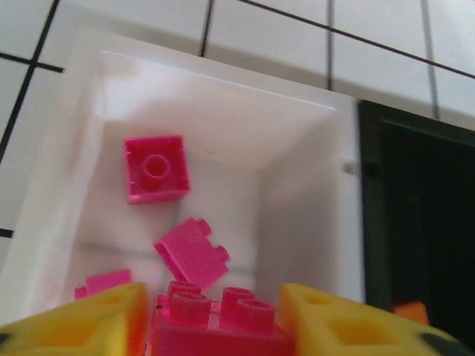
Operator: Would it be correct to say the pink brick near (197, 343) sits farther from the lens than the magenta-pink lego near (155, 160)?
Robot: No
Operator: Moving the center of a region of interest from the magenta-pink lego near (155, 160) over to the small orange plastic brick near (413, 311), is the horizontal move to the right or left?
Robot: Right
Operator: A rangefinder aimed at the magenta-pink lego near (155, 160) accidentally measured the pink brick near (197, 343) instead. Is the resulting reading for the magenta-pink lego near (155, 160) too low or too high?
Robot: Too low
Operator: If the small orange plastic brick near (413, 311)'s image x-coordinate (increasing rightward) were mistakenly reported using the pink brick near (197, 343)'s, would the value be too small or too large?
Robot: Too small
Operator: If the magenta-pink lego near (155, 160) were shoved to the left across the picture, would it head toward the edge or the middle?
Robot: The edge
